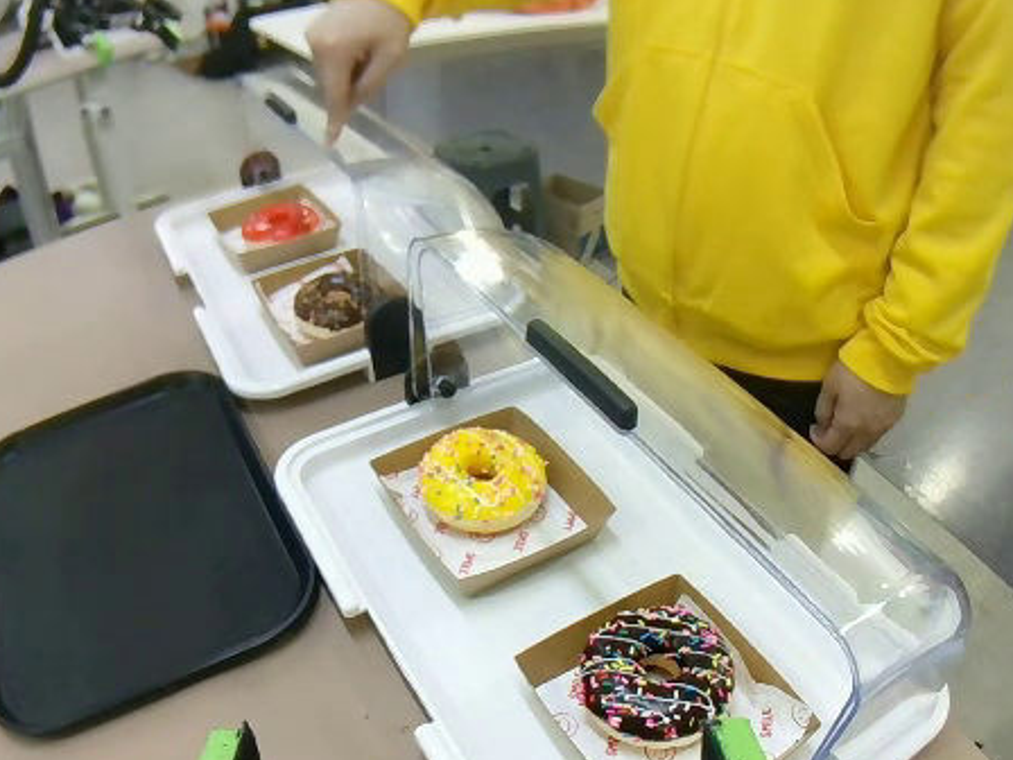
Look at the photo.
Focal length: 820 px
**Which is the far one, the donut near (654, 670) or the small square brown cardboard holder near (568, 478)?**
the small square brown cardboard holder

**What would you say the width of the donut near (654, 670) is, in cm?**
9.2 centimetres

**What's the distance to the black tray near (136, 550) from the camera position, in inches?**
22.8 inches

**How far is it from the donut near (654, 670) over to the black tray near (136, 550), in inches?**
15.6 inches

